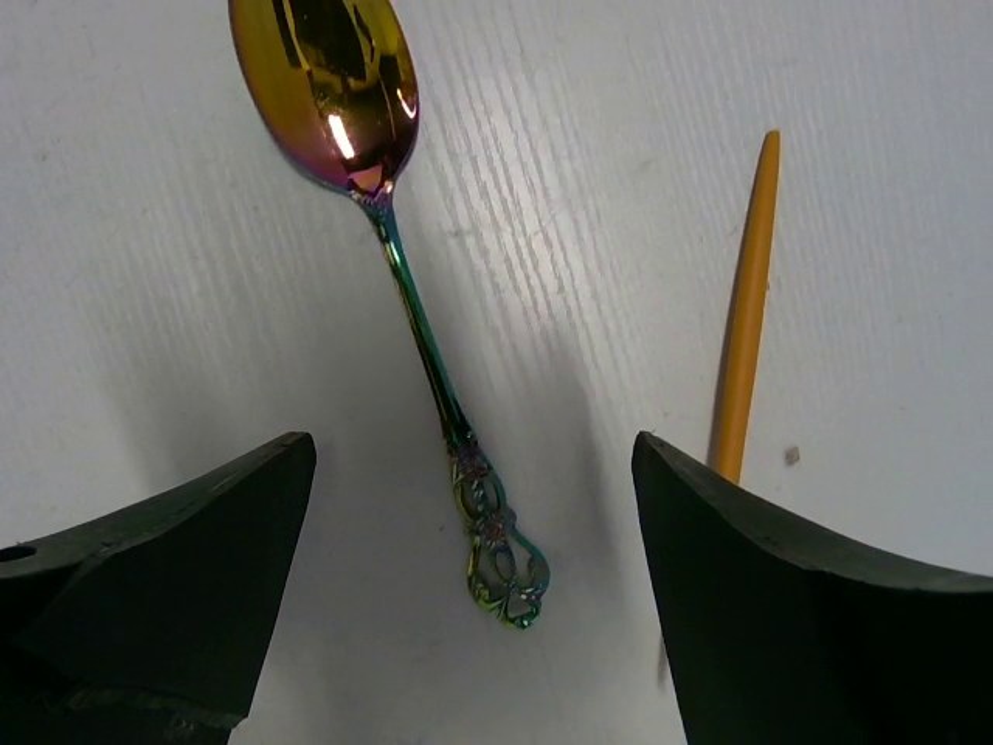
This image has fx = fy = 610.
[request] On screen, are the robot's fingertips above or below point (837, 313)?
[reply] below
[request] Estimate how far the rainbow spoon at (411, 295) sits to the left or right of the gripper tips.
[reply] left 0.7 inches
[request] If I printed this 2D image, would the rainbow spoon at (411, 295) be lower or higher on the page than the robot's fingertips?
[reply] higher
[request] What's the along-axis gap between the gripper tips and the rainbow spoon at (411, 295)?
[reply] 1.9 inches
